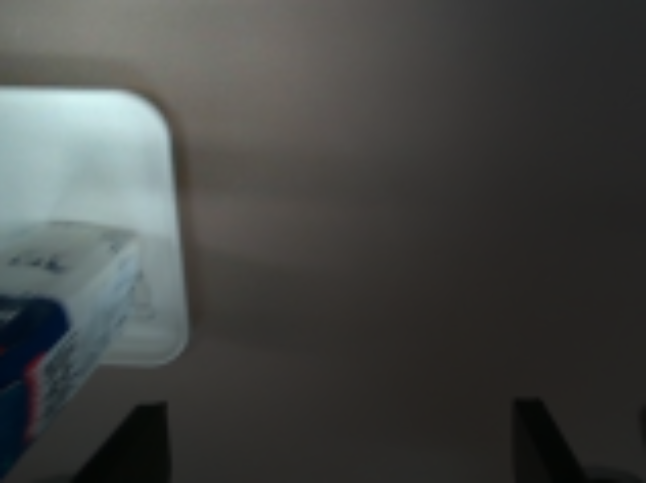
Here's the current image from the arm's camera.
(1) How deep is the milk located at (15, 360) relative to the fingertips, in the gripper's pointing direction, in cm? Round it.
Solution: 12 cm
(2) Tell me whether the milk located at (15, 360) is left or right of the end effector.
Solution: Left
